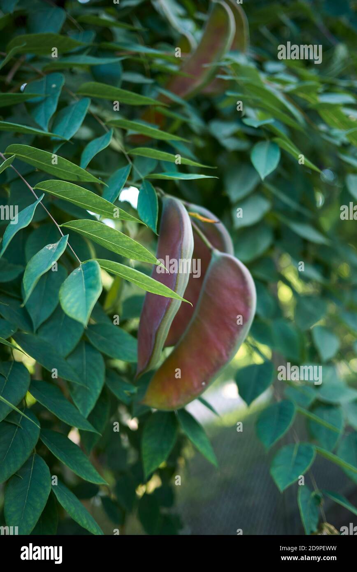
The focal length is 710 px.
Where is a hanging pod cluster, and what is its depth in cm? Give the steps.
Pixel: (197, 320)
Edges: (178, 408), (205, 209)
Size in the image = √((205 − 178)² + (408 − 209)²) = 201 px
Physical size ≈ 13.7 cm
Depth = focal length × physical size / size in the image = 710 × 13.7 / 201 = 48.4 cm
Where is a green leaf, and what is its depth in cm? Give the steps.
Pixel: (84, 199)
Edges: (39, 182), (140, 221)
Size in the image = √((140 − 39)² + (221 − 182)²) = 108 px
Physical size ≈ 6.3 cm
Depth = focal length × physical size / size in the image = 710 × 6.3 / 108 = 41.4 cm
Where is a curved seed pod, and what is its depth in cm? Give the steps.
Pixel: (175, 281)
Edges: (141, 373), (181, 203)
Size in the image = √((181 − 141)² + (373 − 203)²) = 175 px
Physical size ≈ 11.2 cm
Depth = focal length × physical size / size in the image = 710 × 11.2 / 175 = 45.4 cm
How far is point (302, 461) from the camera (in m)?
0.538
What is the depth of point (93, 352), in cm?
49.5
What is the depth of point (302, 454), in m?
0.547
